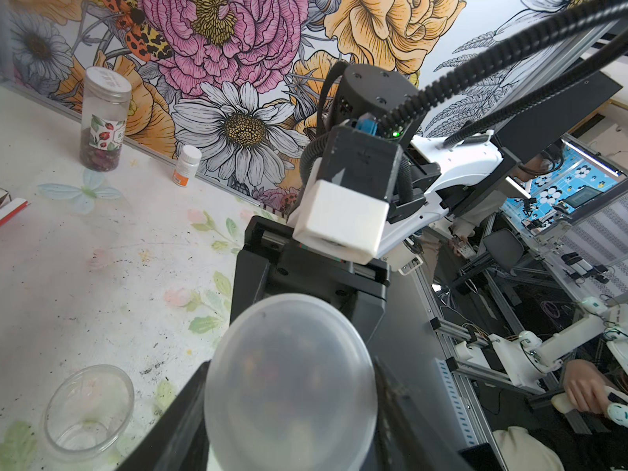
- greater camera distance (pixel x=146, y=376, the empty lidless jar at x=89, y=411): pixel x=146, y=376
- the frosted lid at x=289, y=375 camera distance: 3.3 inches
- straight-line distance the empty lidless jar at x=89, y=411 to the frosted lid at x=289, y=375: 7.7 inches
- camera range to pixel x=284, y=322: 3.4 inches
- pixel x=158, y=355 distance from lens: 14.6 inches
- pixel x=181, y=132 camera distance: 25.4 inches
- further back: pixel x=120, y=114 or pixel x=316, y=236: pixel x=120, y=114
